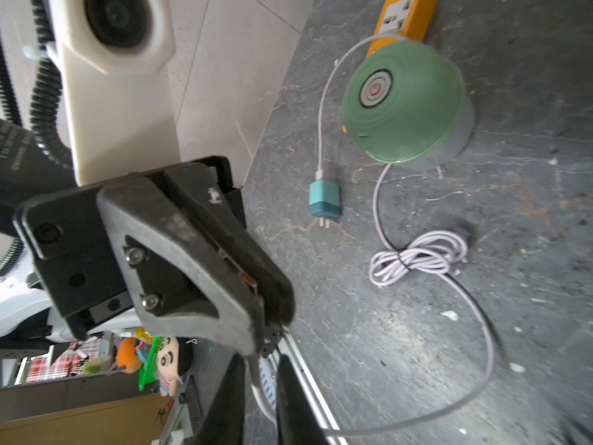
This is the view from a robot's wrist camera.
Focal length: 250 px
[request] Determine the lateral and vertical displacement of the end effector required to align it with the green grinder located at x=408, y=110 in the gripper's own frame. Measure in cm.
[reply] right: 10.6 cm; up: 7.5 cm
[request] The teal plug located at x=324, y=200, left of the hand or right of it?
[reply] right
[request] Does the TCP fall short of the teal plug located at x=324, y=200 after 60 cm along its heading? Write 1 for yes and 0 for no.
[reply] 0
